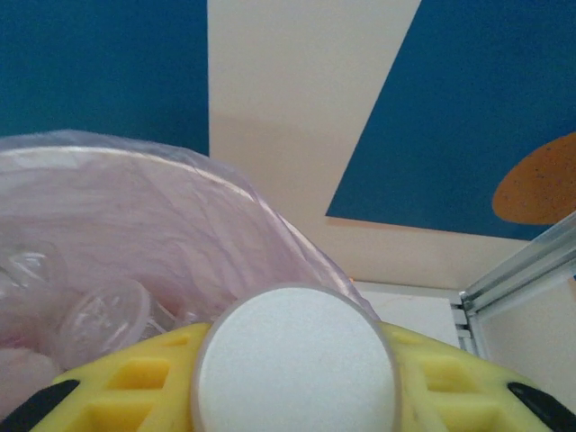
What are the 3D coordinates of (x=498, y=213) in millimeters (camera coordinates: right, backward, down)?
(225, -373, -2)

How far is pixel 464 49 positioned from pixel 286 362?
239 millimetres

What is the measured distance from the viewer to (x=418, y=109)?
266mm

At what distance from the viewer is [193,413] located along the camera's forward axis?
0.059 m

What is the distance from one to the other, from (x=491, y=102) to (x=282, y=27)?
16.2cm

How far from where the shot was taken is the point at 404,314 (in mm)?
481

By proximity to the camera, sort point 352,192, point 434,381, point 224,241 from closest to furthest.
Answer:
1. point 434,381
2. point 224,241
3. point 352,192

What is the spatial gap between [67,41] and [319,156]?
0.200 meters

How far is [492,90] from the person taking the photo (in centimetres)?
25.0

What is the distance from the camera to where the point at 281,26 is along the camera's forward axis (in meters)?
0.217

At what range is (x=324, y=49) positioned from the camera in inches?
9.01

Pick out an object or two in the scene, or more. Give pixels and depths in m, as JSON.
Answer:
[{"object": "white-ended bottle", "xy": [296, 361], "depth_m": 0.065}]

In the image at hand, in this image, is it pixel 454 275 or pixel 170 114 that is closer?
pixel 170 114

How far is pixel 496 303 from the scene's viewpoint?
19.15 inches

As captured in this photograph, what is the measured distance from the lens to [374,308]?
0.480m

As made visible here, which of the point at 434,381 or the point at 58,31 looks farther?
the point at 58,31

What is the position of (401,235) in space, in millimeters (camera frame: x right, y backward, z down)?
(135, -412, 22)

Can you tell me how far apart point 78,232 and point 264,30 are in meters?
0.165
